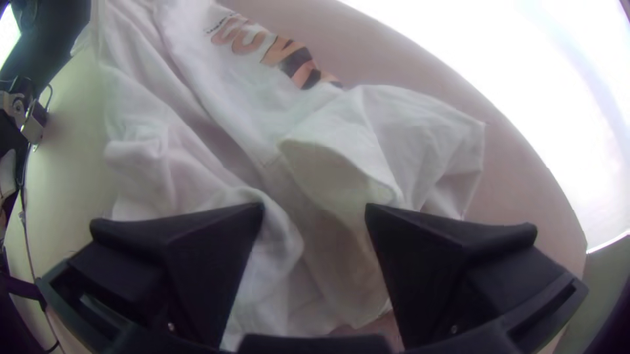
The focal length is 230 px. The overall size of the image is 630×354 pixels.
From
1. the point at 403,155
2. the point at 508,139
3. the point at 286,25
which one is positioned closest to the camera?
the point at 403,155

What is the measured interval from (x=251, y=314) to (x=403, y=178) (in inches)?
5.07

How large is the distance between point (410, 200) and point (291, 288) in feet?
0.31

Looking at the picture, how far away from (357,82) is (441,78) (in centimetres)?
13.2

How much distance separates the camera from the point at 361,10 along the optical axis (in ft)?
1.15

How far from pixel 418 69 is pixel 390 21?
13.6cm

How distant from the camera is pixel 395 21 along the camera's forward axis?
0.34 metres

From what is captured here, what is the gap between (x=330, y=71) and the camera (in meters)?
0.26

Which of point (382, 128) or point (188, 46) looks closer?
point (382, 128)

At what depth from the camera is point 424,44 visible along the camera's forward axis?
322 millimetres

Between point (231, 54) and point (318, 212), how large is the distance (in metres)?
0.20

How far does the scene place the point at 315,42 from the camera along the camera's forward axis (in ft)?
0.93

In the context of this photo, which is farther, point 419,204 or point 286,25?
point 286,25

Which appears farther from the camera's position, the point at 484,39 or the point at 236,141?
the point at 484,39

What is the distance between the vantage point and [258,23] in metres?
0.31

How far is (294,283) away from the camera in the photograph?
127 millimetres

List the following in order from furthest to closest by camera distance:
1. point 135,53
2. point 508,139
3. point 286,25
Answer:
point 286,25, point 508,139, point 135,53

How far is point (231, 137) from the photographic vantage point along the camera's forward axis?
0.16m

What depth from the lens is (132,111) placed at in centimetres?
14.1

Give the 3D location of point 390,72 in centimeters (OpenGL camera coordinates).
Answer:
(9.5, 9.9, -26.5)

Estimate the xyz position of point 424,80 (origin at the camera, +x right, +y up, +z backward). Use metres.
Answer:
(0.145, 0.093, -0.264)

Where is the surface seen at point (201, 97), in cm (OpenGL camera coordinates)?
(-10.0, 4.6, -17.6)

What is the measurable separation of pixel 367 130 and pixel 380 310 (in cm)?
11.7
